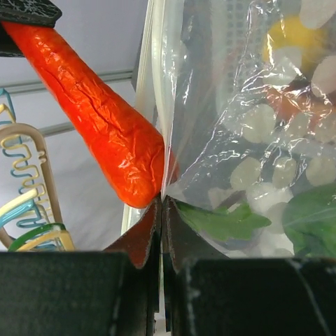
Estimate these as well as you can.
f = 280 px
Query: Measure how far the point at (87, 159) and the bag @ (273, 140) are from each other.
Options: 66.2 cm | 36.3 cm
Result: 66.2 cm
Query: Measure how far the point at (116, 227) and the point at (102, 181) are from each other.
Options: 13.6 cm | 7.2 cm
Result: 13.6 cm
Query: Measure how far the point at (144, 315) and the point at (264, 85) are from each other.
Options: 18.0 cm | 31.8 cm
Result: 18.0 cm
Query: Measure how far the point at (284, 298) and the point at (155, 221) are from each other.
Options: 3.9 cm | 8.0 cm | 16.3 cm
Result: 8.0 cm
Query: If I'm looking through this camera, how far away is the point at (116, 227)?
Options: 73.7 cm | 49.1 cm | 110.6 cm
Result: 73.7 cm
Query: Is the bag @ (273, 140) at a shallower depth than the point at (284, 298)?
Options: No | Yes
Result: No
